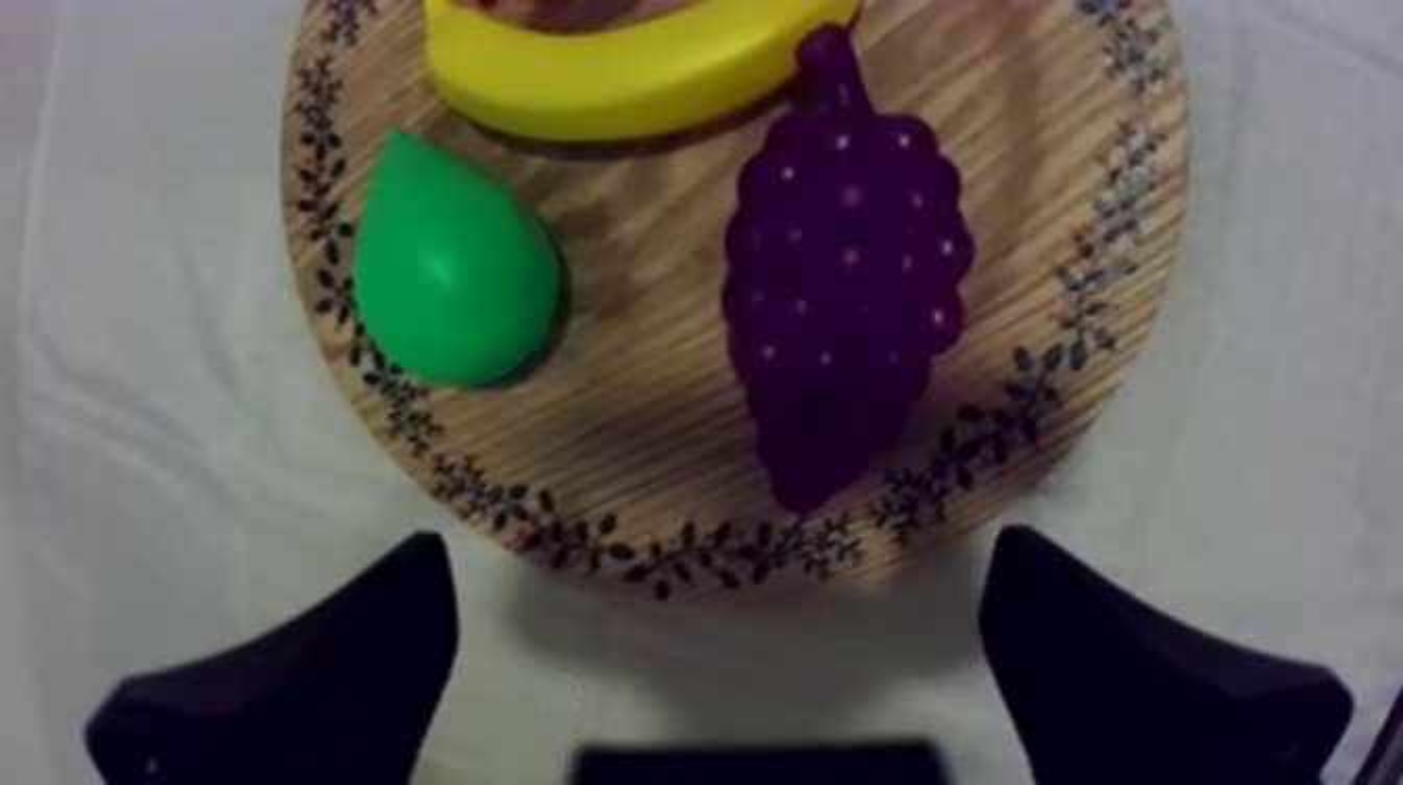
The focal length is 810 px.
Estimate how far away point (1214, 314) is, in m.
0.23
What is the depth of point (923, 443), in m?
0.25
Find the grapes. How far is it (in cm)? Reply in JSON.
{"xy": [846, 282], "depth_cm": 20.6}
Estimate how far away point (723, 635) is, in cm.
28.7
